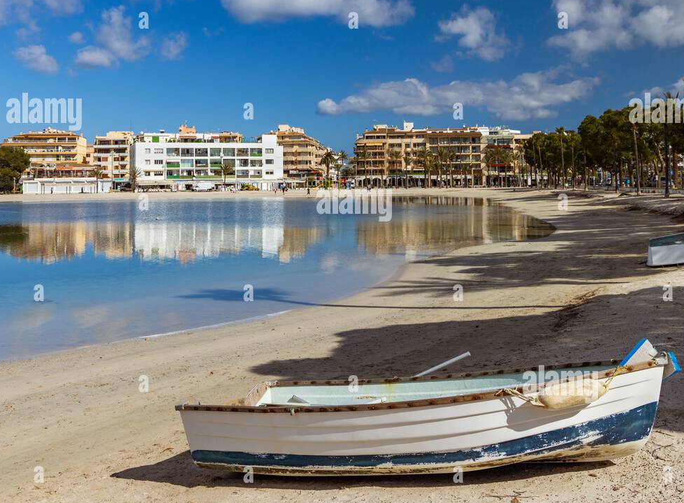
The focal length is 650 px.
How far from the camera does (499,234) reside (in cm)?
4410

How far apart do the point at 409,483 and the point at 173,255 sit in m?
31.8

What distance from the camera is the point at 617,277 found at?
20.6 metres

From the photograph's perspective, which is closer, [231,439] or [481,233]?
[231,439]

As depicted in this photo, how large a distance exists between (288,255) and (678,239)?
20.8 m

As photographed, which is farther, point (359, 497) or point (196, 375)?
point (196, 375)

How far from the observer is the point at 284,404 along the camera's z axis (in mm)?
7372

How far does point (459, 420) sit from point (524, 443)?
74cm

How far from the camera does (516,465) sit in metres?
7.10

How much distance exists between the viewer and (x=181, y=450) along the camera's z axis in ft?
28.6

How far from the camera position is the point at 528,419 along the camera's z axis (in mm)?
6533

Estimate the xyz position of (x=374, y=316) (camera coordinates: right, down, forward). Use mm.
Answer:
(898, 1799, 18084)

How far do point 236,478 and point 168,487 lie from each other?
0.76 m

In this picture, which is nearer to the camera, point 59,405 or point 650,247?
point 59,405

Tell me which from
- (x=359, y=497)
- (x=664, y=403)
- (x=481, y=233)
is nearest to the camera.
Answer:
(x=359, y=497)

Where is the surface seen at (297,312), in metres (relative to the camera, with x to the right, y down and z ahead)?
(-1.33, 1.85, 19.66)

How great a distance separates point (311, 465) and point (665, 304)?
10382 millimetres

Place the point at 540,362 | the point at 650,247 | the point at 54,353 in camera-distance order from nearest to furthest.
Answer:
the point at 540,362
the point at 54,353
the point at 650,247

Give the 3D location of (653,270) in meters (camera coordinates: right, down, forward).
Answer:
(10.10, 0.62, 20.82)

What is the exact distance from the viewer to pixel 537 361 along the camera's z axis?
36.3 ft

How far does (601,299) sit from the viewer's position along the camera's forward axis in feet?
53.5

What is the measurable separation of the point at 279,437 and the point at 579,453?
10.3 feet

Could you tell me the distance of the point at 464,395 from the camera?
6.45 metres
